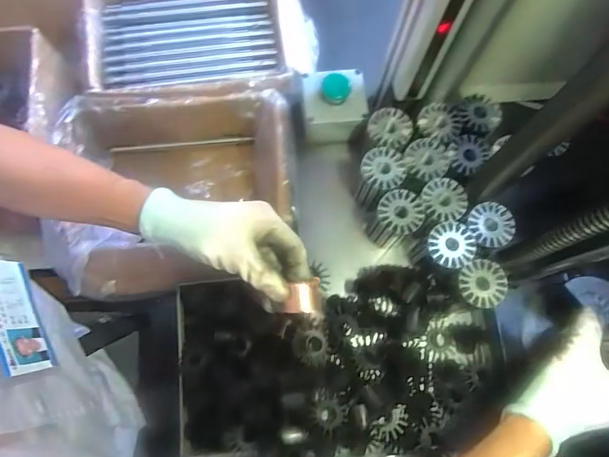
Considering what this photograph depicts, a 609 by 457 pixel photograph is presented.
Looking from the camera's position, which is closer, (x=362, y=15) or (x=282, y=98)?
(x=282, y=98)

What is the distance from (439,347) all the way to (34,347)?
42.7 centimetres

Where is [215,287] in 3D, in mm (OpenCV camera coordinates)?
(-115, 77, 582)

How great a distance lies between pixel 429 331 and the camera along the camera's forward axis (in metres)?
0.553

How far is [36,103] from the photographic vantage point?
0.564 m

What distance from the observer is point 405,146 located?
538mm

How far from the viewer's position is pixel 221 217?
1.334 ft

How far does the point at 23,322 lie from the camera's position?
336mm

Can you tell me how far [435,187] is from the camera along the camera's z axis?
0.528 metres

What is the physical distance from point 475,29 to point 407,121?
4.93 inches

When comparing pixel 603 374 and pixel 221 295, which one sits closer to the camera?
pixel 603 374

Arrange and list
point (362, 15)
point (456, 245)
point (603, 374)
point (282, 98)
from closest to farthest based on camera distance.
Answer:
1. point (603, 374)
2. point (456, 245)
3. point (282, 98)
4. point (362, 15)

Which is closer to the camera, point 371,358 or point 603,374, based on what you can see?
point 603,374

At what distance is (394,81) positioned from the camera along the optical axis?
0.532 metres

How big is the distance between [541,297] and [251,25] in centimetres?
54.7

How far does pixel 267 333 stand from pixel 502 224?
30.6 centimetres

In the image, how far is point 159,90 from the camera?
62.5 cm

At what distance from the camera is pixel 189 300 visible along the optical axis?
0.577 meters

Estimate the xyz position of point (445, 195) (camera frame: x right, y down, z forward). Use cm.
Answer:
(16.5, -3.9, 52.6)

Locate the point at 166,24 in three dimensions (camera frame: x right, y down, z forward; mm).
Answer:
(-207, -307, 678)

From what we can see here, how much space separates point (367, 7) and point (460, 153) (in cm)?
125.9

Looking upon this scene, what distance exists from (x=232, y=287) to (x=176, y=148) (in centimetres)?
27.6

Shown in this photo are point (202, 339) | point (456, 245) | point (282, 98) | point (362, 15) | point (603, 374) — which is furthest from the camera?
point (362, 15)
